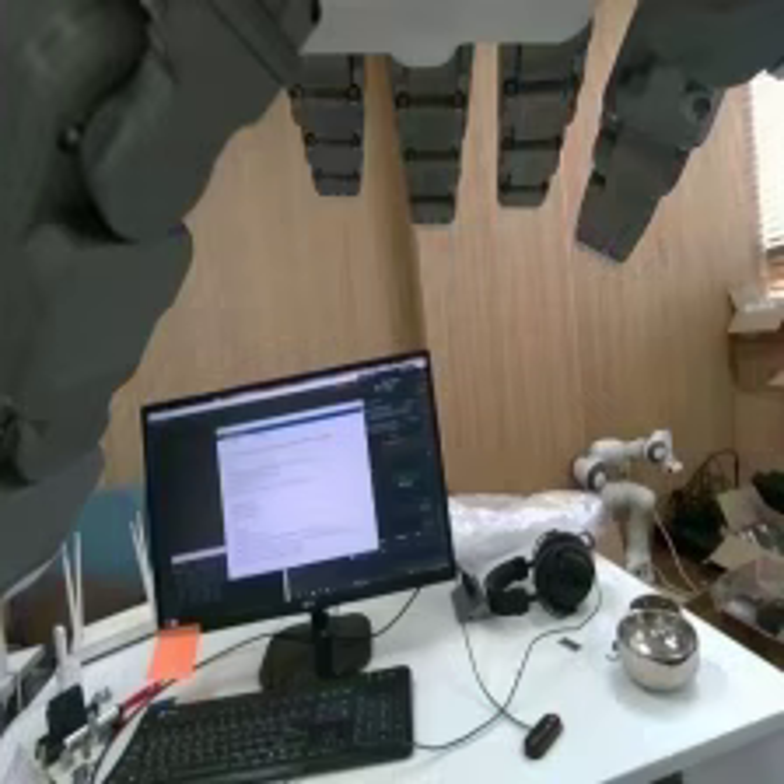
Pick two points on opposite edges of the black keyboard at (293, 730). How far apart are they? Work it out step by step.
Actual size ≈ 43.6 cm
Edges: (124, 757), (411, 713)
Size in the image = sqrt((411 - 124)^2 + (757 - 713)^2) = 290 px
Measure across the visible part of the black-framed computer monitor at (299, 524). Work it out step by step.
Actual size ≈ 53.9 cm
Edges: (153, 543), (445, 507)
Size in the image = sqrt((445 - 153)^2 + (543 - 507)^2) = 294 px
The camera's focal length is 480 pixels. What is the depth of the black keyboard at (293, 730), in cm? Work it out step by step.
Depth = focal length * actual size / size in the image = 480 * 43.6 / 290 = 72.2 cm
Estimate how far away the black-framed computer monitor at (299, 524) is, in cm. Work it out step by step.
Depth = focal length * actual size / size in the image = 480 * 53.9 / 294 = 88.0 cm
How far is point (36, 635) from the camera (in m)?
1.893
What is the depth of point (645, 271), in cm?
291.6
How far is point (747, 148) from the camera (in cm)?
303.3
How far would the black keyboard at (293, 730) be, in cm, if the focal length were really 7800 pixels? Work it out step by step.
Depth = focal length * actual size / size in the image = 7800 * 43.6 / 290 = 1172.7 cm
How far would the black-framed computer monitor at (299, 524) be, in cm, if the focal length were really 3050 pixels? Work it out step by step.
Depth = focal length * actual size / size in the image = 3050 * 53.9 / 294 = 559.2 cm
